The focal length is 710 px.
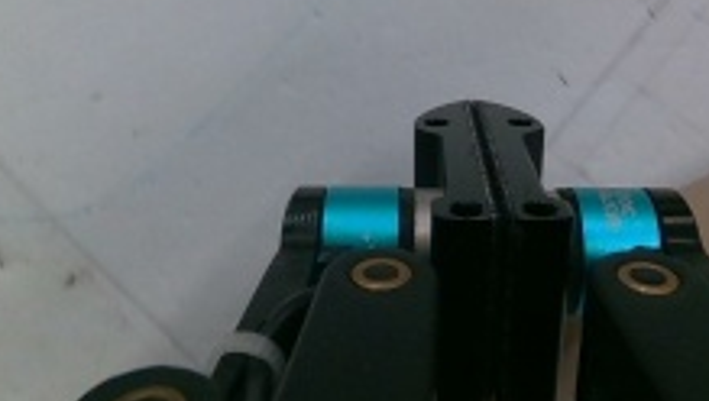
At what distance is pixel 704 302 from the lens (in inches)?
2.50

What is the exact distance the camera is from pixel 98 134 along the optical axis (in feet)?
0.43

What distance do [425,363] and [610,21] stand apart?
0.09m

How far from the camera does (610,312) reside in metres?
0.06

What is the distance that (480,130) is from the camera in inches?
3.60

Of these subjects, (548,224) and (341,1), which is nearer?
(548,224)

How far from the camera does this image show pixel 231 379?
6.4cm

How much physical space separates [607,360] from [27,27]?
122 millimetres

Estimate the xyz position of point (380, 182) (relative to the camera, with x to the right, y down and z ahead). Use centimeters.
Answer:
(0.5, -0.3, 12.4)

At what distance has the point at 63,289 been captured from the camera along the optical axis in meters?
0.12

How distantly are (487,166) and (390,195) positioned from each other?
0.01m

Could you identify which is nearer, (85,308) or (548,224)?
(548,224)

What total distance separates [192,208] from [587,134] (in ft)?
0.23

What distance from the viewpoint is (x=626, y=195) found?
8.1 centimetres

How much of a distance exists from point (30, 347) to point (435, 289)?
83mm

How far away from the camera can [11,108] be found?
5.24 inches

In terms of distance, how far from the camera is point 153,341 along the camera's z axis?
121 millimetres

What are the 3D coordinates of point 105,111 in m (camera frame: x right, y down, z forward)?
(-0.046, -0.017, 0.132)

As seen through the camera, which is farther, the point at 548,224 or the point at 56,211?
the point at 56,211

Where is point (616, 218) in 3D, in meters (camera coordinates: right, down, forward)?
(0.030, 0.002, 0.078)
